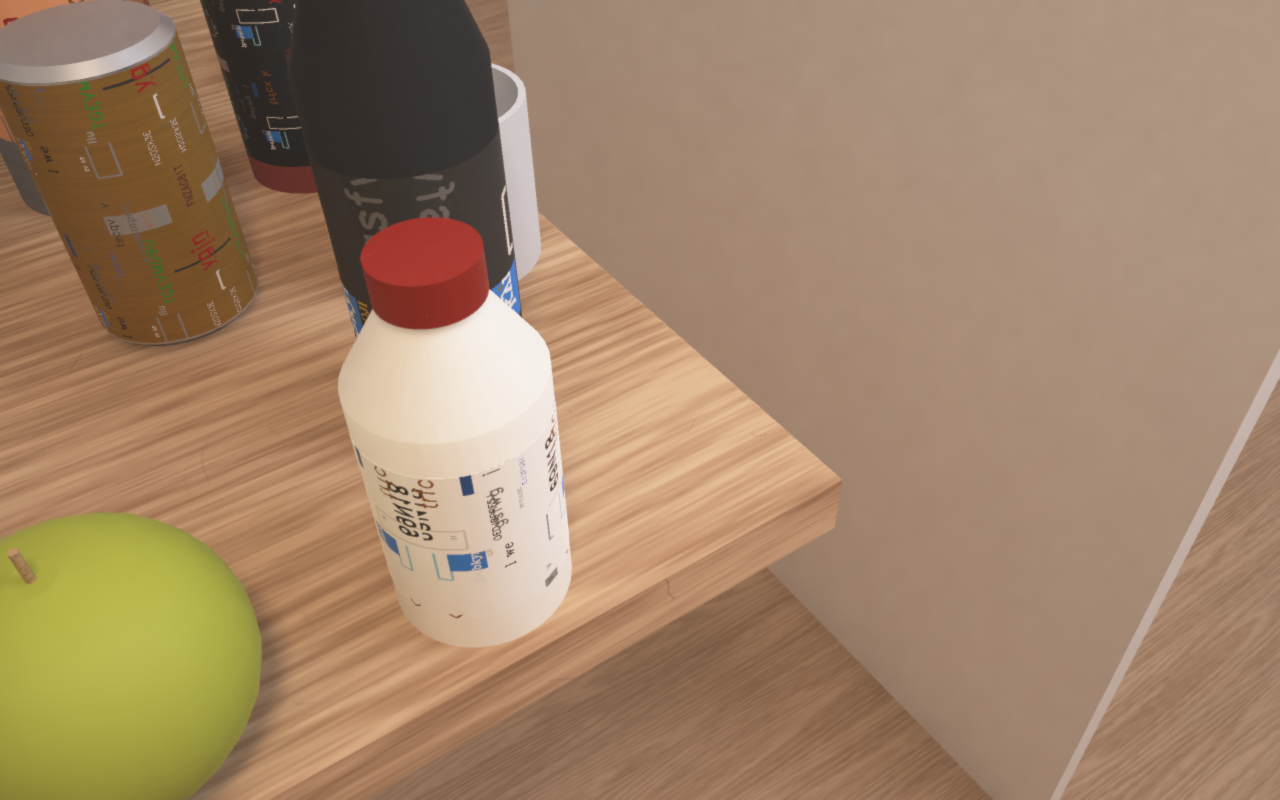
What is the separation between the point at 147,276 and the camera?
40.7 centimetres

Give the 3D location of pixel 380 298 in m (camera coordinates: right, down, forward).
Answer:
(-0.063, -0.025, 0.252)

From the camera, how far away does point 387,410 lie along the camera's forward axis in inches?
10.34

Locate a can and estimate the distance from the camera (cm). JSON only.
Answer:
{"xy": [127, 168], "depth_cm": 37.8}

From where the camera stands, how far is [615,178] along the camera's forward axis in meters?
1.085

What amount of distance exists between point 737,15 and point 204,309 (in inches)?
20.81

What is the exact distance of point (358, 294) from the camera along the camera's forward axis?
1.125ft

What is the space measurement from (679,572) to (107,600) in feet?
0.560

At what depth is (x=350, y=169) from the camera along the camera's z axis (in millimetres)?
306

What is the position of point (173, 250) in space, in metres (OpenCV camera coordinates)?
(-0.181, -0.058, 0.405)

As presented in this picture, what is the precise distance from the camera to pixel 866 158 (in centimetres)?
75.0

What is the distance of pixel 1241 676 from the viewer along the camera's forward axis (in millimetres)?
1033

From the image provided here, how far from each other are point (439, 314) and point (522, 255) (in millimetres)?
210

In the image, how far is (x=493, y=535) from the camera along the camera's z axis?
0.289 m

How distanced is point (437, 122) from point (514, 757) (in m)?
0.804

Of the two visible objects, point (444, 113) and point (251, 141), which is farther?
point (251, 141)

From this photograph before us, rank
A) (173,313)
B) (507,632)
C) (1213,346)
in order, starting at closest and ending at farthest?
1. (507,632)
2. (173,313)
3. (1213,346)

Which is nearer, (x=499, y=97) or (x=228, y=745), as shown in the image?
(x=228, y=745)
